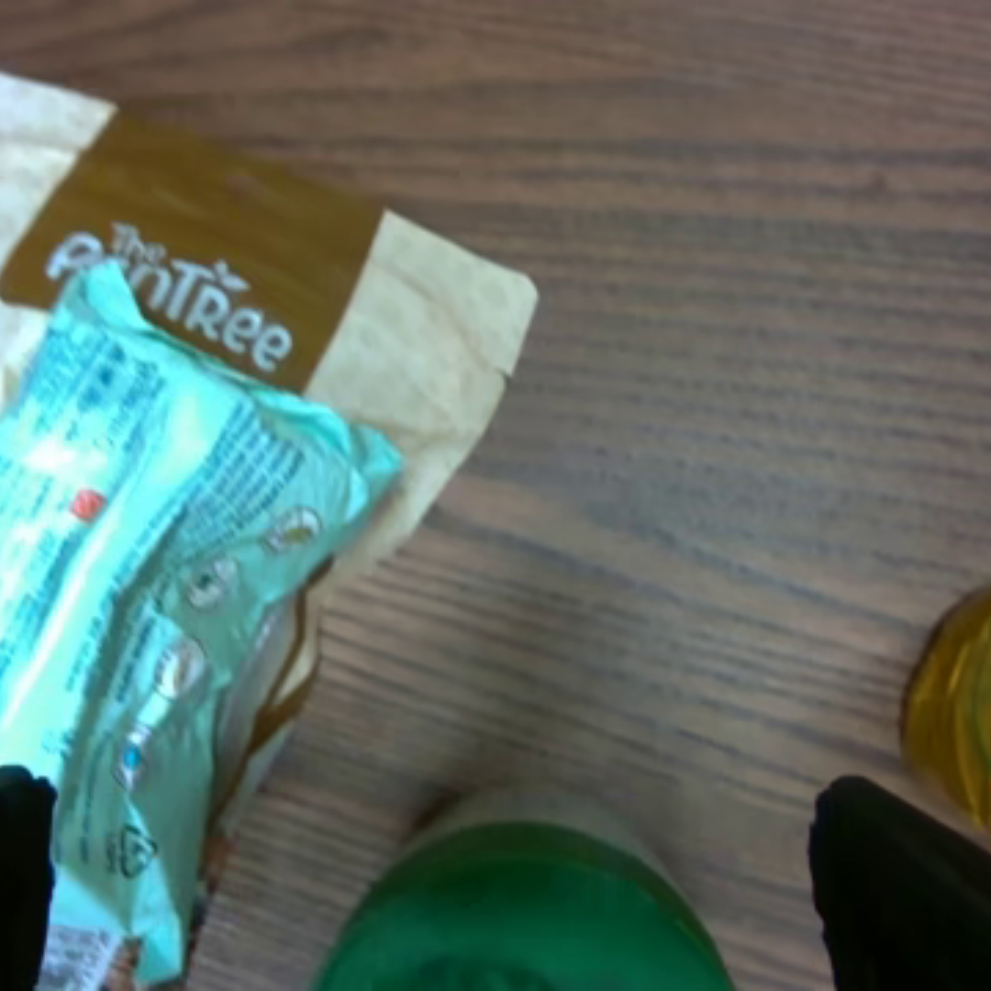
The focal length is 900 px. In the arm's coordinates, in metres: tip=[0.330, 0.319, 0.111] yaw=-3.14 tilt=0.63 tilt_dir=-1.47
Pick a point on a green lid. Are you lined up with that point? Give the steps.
Green lid: pixel (518, 909)
Going straight down, the gripper lands at: (490, 739)
Offset right in the picture: about 0.007 m
Offset up in the picture: about -0.016 m
Picture right, in the arm's axes = (cos(yaw), sin(yaw)) = (cos(-3.14), sin(-3.14)) = (-1.000, -0.002)
Picture up, in the arm's axes = (-sin(yaw), cos(yaw)) = (0.002, -1.000)
Move = offset right * picture right + offset up * picture up = 0.007 * (-1.000, -0.002) + (-0.016) * (0.002, -1.000) = (-0.007, 0.016) m
Goal = tip + move = (0.330, 0.319) + (-0.007, 0.016) = (0.323, 0.335) m
Length of the move = sqrt((-0.007)^2 + 0.016^2) = 0.017 m
Lined up (within 0.02 m)? 0.017 < 0.02, so yes
